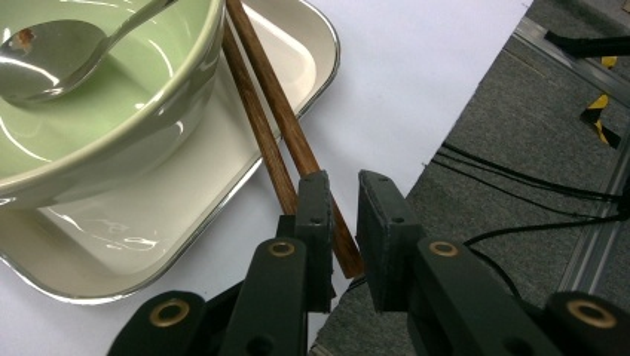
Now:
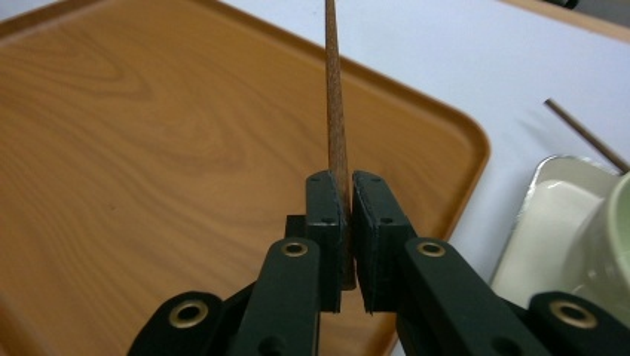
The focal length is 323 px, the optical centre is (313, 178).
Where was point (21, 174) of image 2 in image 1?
out of view
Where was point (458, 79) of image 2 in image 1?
out of view
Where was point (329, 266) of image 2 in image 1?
on the gripper
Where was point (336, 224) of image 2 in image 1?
on the gripper
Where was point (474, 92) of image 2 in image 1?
out of view
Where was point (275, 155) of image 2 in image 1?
out of view
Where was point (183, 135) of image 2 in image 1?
out of view
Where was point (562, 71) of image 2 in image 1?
out of view
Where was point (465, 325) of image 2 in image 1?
on the gripper
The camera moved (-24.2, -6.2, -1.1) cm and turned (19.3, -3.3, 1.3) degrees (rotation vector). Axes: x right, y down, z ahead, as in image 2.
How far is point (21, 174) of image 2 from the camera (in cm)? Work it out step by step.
In image 1: out of view, so can't triangulate
Estimated depth ≈ 19.2 cm
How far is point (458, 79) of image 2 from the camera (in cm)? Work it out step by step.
In image 1: out of view, so can't triangulate
Estimated depth ≈ 27.7 cm
